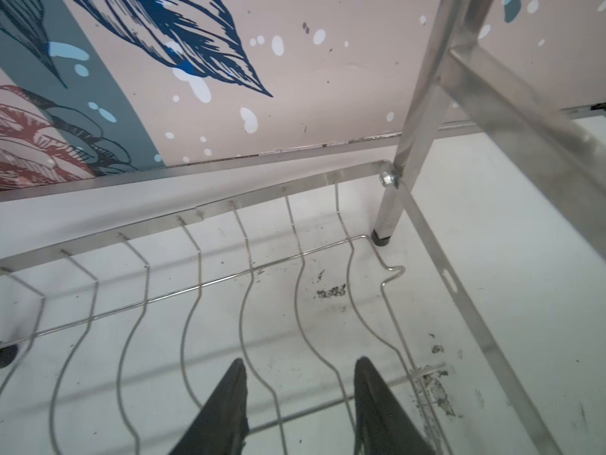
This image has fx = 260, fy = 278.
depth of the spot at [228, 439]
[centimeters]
Around 7.5 centimetres.
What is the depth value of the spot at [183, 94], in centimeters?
Around 25.4 centimetres.
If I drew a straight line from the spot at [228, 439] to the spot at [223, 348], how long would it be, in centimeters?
Around 12.4 centimetres.
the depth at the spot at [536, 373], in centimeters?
Around 17.3 centimetres.
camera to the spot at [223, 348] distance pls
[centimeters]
Around 19.0 centimetres.
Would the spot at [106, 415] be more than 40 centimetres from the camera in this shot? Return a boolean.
False
